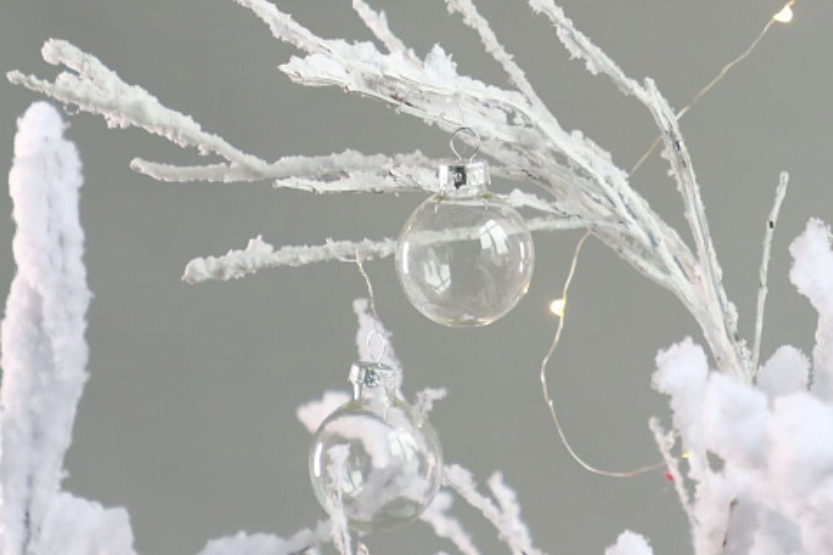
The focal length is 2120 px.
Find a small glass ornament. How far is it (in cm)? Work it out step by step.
Location: (465, 250)
Edges: (463, 128), (465, 325)
Apparent span = sqrt((465 - 463)^2 + (325 - 128)^2) = 197 px
Physical span ≈ 5.9 cm
Depth = focal length * physical span / apparent span = 2120 * 5.9 / 197 = 63.5 cm
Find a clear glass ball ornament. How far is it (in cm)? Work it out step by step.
Location: (376, 454)
Edges: (372, 363), (379, 529)
Apparent span = sqrt((379 - 372)^2 + (529 - 363)^2) = 166 px
Physical span ≈ 4.8 cm
Depth = focal length * physical span / apparent span = 2120 * 4.8 / 166 = 61.3 cm
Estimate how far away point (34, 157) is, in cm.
53.8
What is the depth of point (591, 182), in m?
0.55
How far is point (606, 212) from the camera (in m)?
0.55
